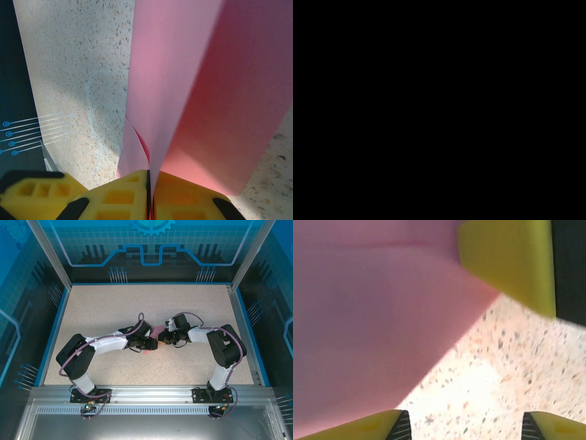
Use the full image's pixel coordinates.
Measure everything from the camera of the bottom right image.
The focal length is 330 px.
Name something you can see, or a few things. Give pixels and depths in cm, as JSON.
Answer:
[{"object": "paper", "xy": [362, 232], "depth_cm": 11.9}]

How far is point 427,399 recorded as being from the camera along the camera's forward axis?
14.1 centimetres

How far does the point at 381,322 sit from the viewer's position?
127 millimetres

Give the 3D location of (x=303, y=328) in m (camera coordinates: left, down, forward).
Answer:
(0.048, -0.001, 0.117)

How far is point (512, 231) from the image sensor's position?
0.079 meters

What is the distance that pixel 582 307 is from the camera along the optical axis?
7.7 centimetres

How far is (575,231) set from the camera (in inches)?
2.79

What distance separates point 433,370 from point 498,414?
0.140 feet

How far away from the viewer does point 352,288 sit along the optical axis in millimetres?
121

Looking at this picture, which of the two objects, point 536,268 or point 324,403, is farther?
point 324,403

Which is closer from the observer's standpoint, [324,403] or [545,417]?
[545,417]

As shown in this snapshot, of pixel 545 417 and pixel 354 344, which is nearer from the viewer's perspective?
pixel 545 417

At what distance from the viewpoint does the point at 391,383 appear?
13.3 centimetres

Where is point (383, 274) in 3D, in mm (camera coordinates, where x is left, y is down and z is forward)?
(21, -21, 124)

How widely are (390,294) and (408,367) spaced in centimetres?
3.1

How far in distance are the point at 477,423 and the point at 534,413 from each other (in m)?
0.072

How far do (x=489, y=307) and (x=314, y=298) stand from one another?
0.238ft

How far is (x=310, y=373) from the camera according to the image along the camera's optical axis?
0.121m
